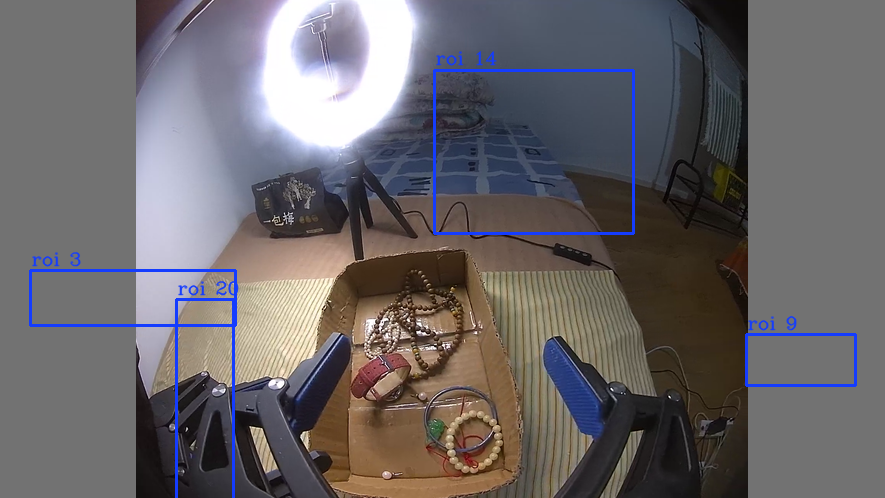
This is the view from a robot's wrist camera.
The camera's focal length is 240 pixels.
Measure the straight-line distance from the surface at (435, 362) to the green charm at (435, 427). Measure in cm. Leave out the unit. 7.3
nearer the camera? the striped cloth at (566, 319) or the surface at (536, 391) surface at (536, 391)
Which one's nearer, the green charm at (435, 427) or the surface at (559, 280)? green charm at (435, 427)
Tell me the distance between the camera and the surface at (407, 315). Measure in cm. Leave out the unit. 29.0
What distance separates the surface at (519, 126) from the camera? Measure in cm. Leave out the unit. 122.6
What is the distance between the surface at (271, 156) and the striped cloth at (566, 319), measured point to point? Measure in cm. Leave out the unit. 100.7
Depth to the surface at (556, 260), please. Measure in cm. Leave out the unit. 35.9
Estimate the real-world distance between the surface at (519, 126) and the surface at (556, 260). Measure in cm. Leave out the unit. 118.2
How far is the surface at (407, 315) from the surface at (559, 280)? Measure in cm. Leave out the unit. 22.2
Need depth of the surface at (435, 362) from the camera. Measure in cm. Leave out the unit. 23.5
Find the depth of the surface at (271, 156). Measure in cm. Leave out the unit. 67.7
